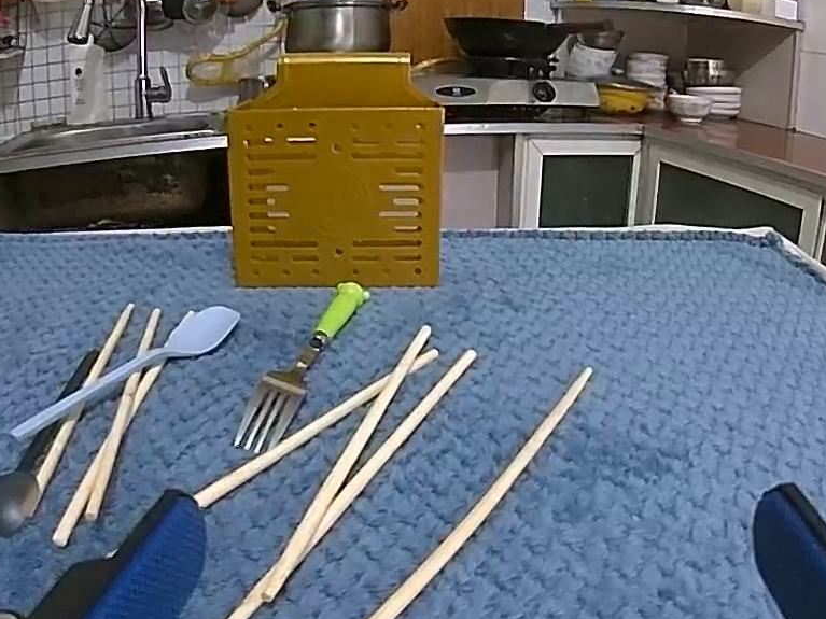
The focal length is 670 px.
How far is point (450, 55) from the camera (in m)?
1.789
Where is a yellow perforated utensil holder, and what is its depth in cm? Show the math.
Location: (339, 150)
Endpoints: (230, 170), (441, 169)
Apparent size = √((441 - 230)² + (170 - 169)²) = 211 px
Real size ≈ 14.8 cm
Distance = focal length × real size / apparent size = 670 × 14.8 / 211 = 47.0 cm
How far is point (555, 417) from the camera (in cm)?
31.3
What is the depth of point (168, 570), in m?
0.088
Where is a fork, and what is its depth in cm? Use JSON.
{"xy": [279, 393], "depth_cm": 31.2}
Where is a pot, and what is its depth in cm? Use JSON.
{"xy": [333, 18], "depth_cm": 132.4}
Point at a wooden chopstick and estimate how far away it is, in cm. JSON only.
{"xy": [483, 509], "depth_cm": 24.7}
